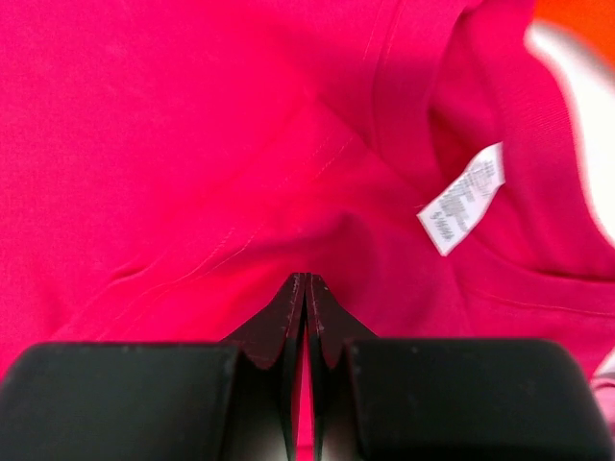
[request] Straight-line distance, pixel column 404, row 323 to pixel column 433, row 140, in cm? Digits only.
[reply] 8.3
[request] Straight-line distance, pixel column 181, row 53 to pixel column 404, row 256, in cm? Digits only.
[reply] 12.8
[request] Straight-line distance, pixel column 184, row 109 to pixel column 251, row 139, in cm? Digits only.
[reply] 3.0
